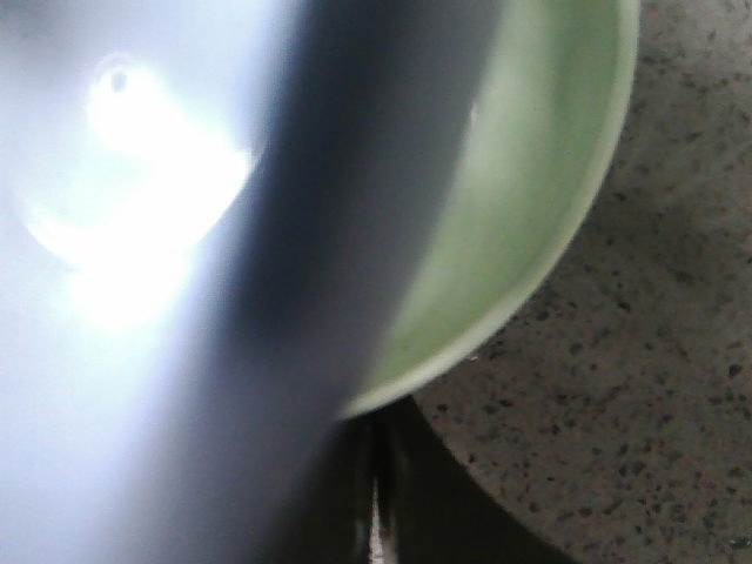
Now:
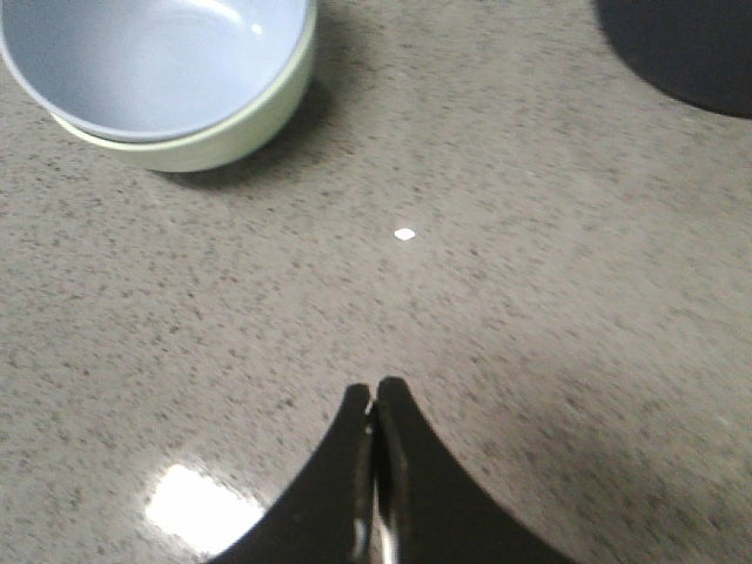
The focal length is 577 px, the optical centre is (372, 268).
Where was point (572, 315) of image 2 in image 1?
out of view
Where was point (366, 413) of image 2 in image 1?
on the gripper
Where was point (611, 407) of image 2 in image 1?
out of view
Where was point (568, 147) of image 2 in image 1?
out of view
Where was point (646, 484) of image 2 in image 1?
out of view
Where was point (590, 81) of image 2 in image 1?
out of view
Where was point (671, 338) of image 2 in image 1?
out of view
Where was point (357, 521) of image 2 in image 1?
on the gripper
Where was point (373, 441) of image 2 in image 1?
on the gripper
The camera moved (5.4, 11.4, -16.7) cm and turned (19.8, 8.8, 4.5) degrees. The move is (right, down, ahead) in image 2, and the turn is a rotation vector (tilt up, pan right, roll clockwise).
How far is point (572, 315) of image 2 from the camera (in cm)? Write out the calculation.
Match in image 1: out of view, so can't triangulate
Estimated depth ≈ 25.1 cm
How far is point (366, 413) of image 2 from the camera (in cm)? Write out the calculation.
Match in image 1: it moves with the camera, so can't triangulate
Estimated depth ≈ 9.8 cm
